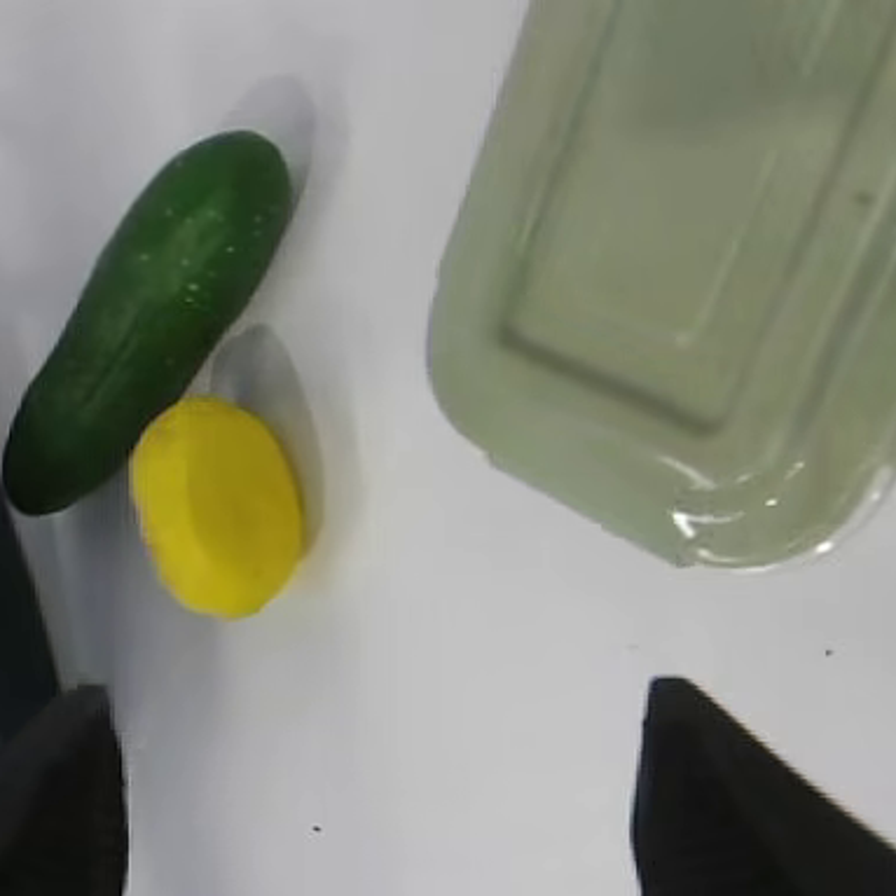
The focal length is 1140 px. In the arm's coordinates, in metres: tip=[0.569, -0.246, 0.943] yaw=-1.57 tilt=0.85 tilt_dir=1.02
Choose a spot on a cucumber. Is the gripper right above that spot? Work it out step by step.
Cucumber: pixel (148, 316)
Where the gripper would land: (892, 628)
Error right in the image ≈ -0.202 m
Error up in the image ≈ 0.081 m
Image right, in the arm's axes = (cos(yaw), sin(yaw)) = (cos(-1.57), sin(-1.57)) = (0.001, -1.000)
Image up, in the arm's axes = (-sin(yaw), cos(yaw)) = (1.000, 0.001)
Move = error right × image right + error up × image up = -0.202 × (0.001, -1.000) + 0.081 × (1.000, 0.001) = (0.081, 0.202) m
Target = tip + move = (0.569, -0.246) + (0.081, 0.202) = (0.650, -0.044) m
Distance to move = √(0.081² + 0.202²) = 0.218 m
Lined up (within 0.02 m)? 0.218 ≥ 0.02, so no
